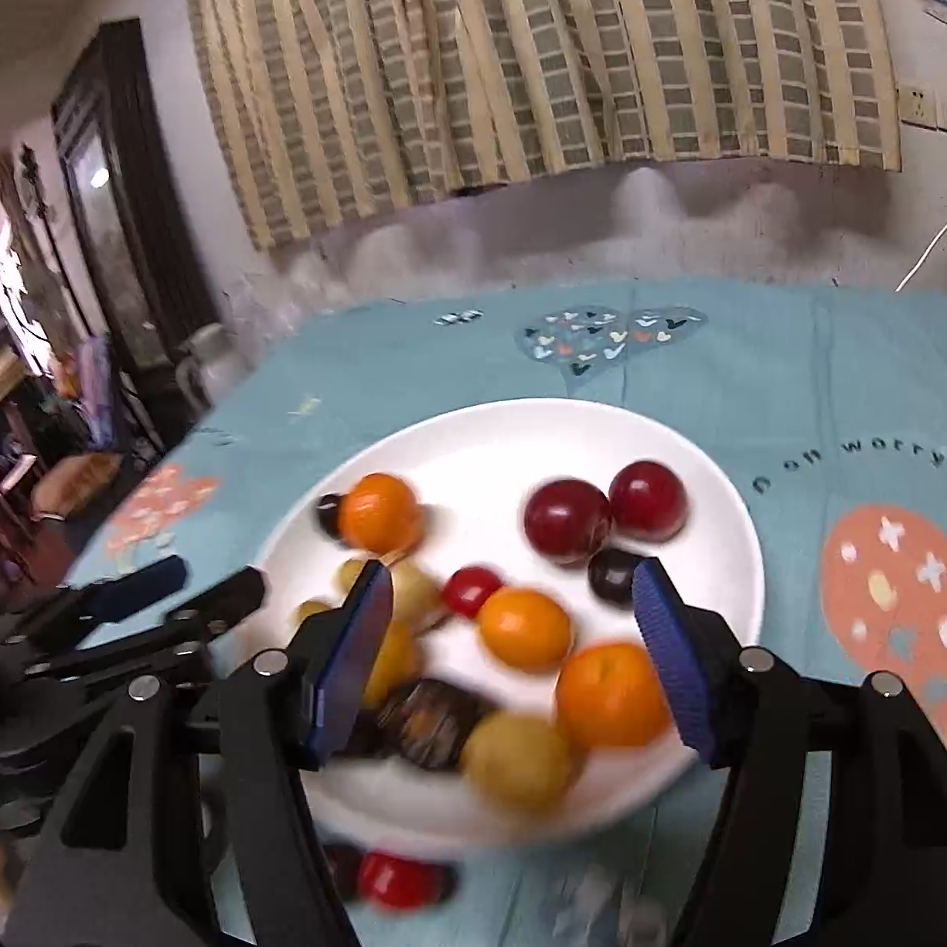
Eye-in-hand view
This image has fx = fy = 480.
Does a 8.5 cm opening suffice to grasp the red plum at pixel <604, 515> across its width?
yes

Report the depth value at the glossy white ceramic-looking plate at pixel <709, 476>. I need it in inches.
8.6 in

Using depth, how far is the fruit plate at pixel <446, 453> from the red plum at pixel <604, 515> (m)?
0.130 m

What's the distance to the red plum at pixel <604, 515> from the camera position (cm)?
20.7 cm

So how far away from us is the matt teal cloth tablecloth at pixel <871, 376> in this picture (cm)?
27.2 cm

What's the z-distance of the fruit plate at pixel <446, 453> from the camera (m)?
0.302 m

